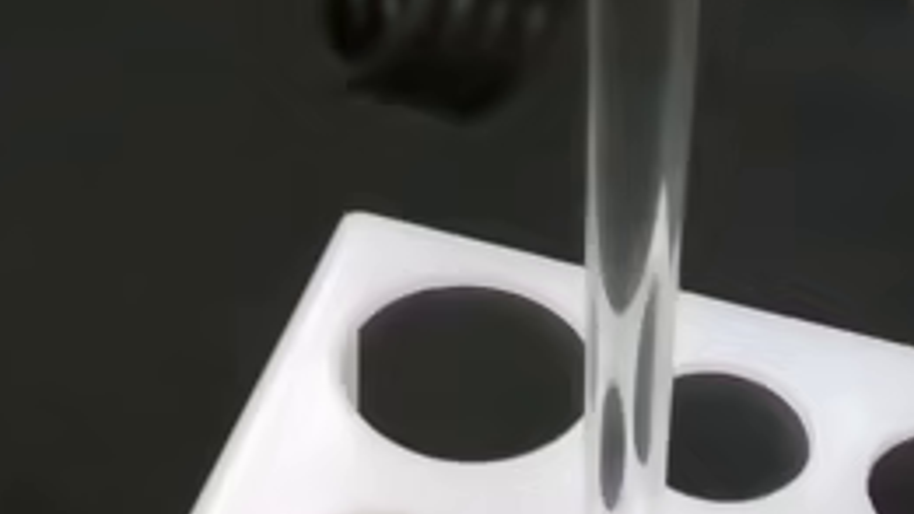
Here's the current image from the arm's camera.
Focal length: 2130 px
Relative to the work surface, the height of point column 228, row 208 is 0.0 centimeters.
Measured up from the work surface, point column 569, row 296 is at 8.5 centimeters.
